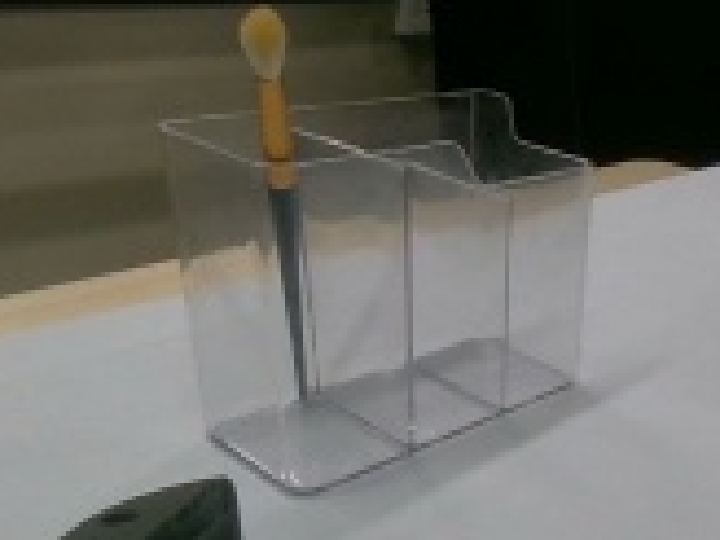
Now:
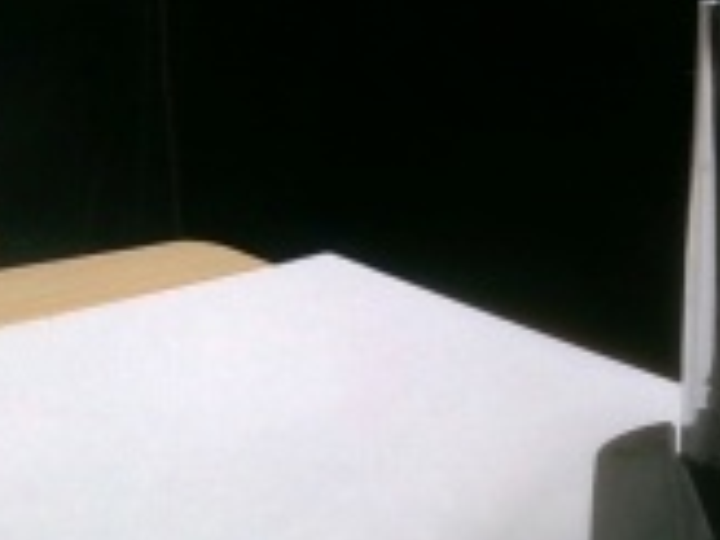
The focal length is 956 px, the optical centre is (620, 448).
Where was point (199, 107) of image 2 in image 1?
[597, 78]
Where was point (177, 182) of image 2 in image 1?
[579, 146]
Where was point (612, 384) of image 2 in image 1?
out of view
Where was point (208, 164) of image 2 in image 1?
[604, 127]
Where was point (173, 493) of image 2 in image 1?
[700, 291]
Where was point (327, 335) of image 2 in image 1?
out of view
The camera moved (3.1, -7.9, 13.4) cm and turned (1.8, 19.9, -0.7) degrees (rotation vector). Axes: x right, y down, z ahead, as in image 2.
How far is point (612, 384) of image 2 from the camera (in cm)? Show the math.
In image 1: out of view, so can't triangulate
Depth by eye ≈ 52.4 cm
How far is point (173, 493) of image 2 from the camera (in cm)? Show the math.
In image 1: (700, 291)
Lens distortion: small
With the camera's turn undone = (700, 291) rotated by (-1.8, -19.9, 0.7) degrees = (364, 316)
Disparity in x = 364 - 173 = 191 px
Pixels from centre = 364 - 620 = -256 px
Depth = (focal length * move right - pixels from centre * move ahead) / disparity = (956 * 3.1 - (-256) * 13.4) / 191 = (2963.6 - (-3430.4)) / 191 = 6394 / 191 = 33.5 cm
